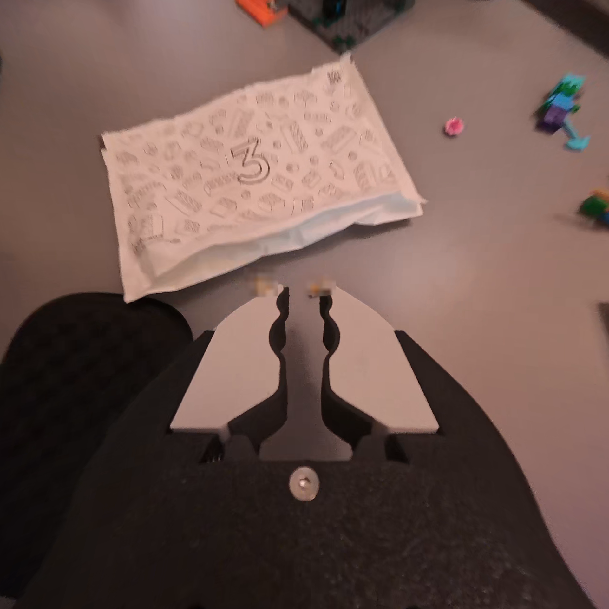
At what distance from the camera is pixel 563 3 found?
251mm

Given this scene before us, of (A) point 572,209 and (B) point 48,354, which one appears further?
(A) point 572,209

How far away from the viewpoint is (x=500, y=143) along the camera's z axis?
8.63 inches

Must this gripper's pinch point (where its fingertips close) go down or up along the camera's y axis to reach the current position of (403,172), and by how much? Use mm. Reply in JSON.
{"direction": "up", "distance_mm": 97}

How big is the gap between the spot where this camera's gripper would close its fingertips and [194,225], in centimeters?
10.4

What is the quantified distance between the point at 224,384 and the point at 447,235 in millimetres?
203

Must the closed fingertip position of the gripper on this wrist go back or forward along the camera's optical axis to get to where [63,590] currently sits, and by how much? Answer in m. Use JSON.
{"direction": "back", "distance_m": 0.105}

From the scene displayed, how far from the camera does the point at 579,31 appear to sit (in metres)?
0.243

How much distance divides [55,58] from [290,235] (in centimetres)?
31.2

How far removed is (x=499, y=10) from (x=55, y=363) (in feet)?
1.609

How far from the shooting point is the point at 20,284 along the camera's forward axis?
0.202 metres

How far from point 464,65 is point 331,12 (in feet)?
0.442

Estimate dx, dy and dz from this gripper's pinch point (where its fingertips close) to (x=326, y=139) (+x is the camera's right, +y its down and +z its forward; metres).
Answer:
(0.018, -0.130, 0.070)

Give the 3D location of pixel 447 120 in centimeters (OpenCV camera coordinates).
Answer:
(12.6, -16.3, 22.5)

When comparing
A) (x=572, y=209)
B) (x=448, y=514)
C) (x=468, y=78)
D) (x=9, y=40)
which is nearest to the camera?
(x=448, y=514)

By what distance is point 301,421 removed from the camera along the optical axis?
17.6 centimetres

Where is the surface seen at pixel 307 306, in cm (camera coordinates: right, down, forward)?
(0.3, 0.1, 19.3)

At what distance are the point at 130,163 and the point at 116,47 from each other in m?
0.143

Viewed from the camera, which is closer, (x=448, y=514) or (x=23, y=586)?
(x=448, y=514)

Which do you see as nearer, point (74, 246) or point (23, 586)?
point (23, 586)

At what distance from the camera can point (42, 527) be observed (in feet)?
0.487

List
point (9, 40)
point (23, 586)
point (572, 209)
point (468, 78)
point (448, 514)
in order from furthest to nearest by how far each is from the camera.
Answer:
point (9, 40) > point (468, 78) > point (572, 209) > point (23, 586) > point (448, 514)

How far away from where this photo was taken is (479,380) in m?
0.179

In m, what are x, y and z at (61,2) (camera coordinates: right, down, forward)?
(-0.254, -0.315, 0.267)

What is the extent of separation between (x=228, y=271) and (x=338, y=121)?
6.25 inches

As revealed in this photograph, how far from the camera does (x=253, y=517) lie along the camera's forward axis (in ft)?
0.148

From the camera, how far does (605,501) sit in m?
0.162
